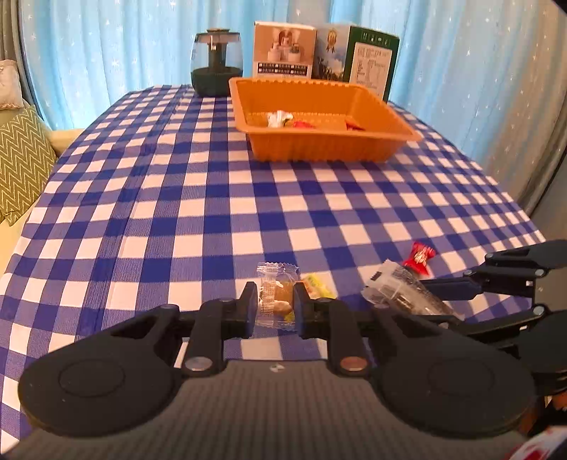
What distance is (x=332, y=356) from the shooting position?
6.3cm

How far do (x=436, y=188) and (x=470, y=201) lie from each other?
67 millimetres

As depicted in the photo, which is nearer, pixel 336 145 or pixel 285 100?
pixel 336 145

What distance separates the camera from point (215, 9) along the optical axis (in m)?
0.620

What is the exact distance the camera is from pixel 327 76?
52.5cm

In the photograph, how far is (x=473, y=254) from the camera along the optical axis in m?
0.261

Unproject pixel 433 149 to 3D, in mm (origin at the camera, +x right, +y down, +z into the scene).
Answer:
(326, -155, 464)

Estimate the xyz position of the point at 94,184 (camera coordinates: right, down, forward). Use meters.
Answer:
(-0.246, -0.054, 0.293)

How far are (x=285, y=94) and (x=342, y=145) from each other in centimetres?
18.5

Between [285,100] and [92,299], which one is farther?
[285,100]

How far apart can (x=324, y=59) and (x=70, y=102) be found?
44.41 inches

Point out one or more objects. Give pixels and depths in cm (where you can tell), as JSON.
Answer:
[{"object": "clear-wrapped brown candy", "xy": [275, 295]}, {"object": "orange tray", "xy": [319, 147], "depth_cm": 34.6}, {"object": "dark glass jar", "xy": [217, 62]}]

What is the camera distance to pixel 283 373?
0.186 feet

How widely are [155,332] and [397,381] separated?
0.070 m

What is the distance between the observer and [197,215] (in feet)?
0.890

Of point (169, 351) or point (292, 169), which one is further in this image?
point (292, 169)

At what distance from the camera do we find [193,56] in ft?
1.675

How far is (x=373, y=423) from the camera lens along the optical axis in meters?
0.039
